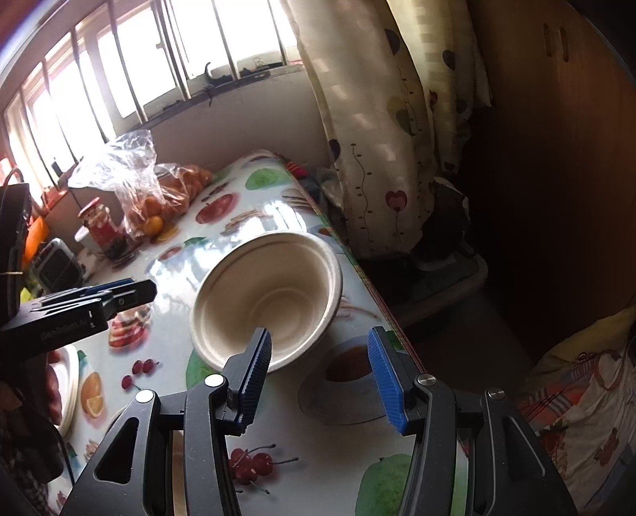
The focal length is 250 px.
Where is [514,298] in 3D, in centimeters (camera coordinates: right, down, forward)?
(71.9, 10.7, 67.4)

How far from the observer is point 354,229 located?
0.487 metres

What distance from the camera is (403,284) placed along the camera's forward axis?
61.0cm

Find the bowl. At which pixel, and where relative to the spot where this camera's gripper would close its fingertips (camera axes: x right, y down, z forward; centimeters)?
(266, 294), offset (-5.0, -1.2, 10.4)

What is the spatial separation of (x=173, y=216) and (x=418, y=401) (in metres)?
0.496

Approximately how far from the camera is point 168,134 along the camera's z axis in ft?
1.620

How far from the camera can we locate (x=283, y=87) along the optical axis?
20.38 inches

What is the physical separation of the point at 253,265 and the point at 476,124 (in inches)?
31.04

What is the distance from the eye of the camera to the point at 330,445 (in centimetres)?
13.7

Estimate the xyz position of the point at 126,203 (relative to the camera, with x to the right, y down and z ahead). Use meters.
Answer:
(-0.405, -0.141, 0.387)

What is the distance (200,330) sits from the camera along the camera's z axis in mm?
179

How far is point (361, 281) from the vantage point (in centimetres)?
23.6

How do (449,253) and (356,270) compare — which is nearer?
(356,270)

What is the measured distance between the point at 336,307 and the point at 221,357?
3.70 inches

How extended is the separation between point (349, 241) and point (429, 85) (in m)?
0.545

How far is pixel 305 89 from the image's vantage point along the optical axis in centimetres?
53.5

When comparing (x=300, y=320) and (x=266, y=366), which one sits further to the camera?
(x=300, y=320)

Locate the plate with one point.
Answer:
(70, 381)
